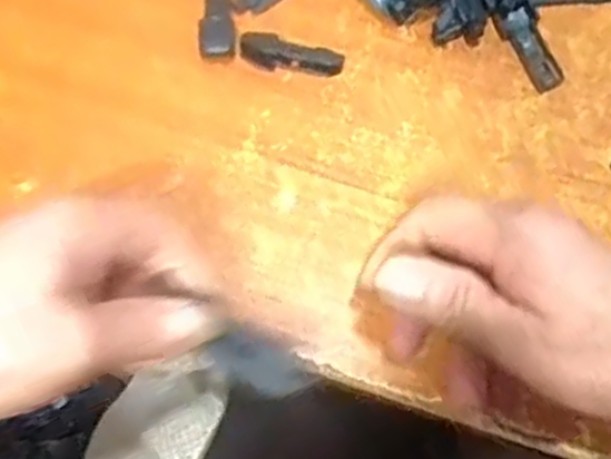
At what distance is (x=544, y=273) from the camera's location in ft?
0.904

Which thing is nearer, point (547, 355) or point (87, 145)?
point (547, 355)

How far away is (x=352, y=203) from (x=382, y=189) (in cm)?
1.6

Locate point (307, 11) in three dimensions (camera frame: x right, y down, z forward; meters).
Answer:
(0.001, -0.111, 0.426)

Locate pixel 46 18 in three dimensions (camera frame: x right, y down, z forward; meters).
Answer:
(-0.130, -0.106, 0.421)

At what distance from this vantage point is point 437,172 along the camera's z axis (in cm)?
40.0

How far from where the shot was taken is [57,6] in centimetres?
42.2

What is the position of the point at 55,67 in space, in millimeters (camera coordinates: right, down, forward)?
(-123, -80, 414)

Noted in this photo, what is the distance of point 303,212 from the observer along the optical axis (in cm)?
39.5

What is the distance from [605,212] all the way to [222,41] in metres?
0.204

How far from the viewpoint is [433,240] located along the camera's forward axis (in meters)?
0.310

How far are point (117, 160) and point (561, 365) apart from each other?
231mm

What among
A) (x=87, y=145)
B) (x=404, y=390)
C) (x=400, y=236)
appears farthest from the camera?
(x=87, y=145)

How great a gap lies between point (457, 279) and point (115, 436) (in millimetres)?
295

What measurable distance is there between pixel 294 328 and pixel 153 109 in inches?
4.99

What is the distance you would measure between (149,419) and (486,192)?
0.230 meters

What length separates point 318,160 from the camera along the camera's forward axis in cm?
40.3

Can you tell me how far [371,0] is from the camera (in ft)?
1.387

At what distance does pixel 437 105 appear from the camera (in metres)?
0.412

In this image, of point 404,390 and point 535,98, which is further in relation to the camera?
point 535,98

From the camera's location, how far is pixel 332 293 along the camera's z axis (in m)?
0.383

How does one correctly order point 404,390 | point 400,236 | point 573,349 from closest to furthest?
1. point 573,349
2. point 400,236
3. point 404,390

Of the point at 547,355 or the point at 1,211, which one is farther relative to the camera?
the point at 1,211
